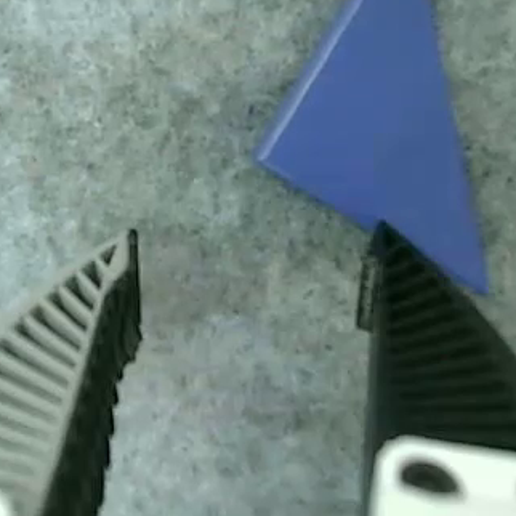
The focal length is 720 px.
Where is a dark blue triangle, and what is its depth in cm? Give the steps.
Location: (364, 133)
Edges: (263, 141), (448, 102)
Size in the image = sqrt((448 - 263)^2 + (141 - 102)^2) = 189 px
Real size ≈ 3.2 cm
Depth = focal length * real size / size in the image = 720 * 3.2 / 189 = 12.2 cm
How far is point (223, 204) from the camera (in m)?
0.131
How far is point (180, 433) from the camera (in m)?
0.135
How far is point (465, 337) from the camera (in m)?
0.097
